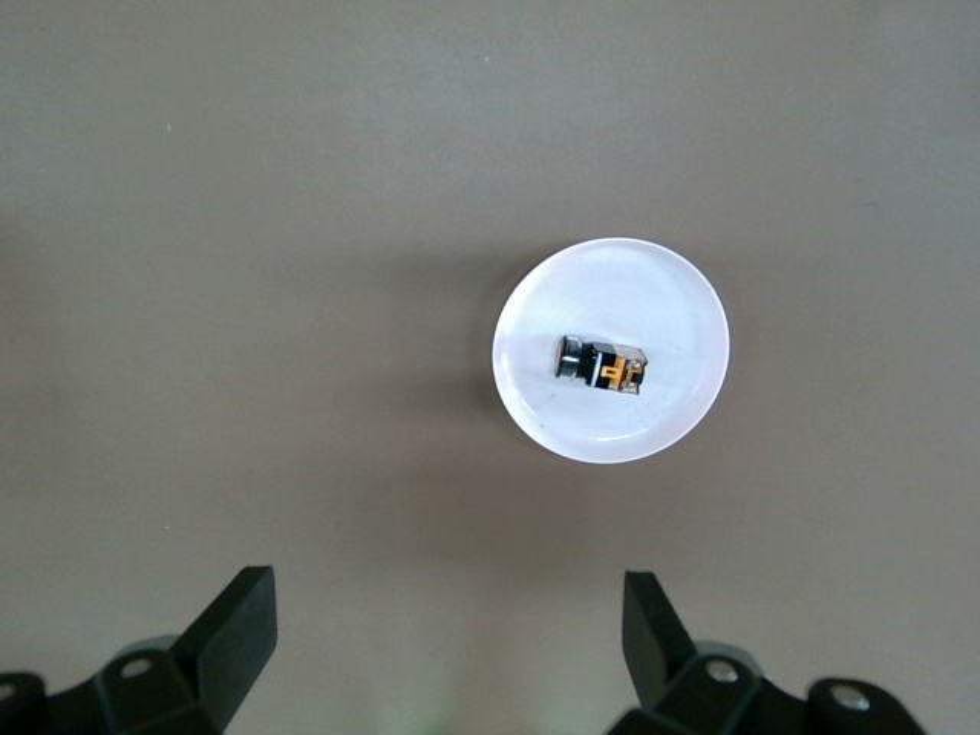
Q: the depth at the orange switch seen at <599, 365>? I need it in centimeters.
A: 44.9
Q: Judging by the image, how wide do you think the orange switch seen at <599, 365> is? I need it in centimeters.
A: 3.4
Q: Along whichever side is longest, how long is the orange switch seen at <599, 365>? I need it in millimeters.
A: 66
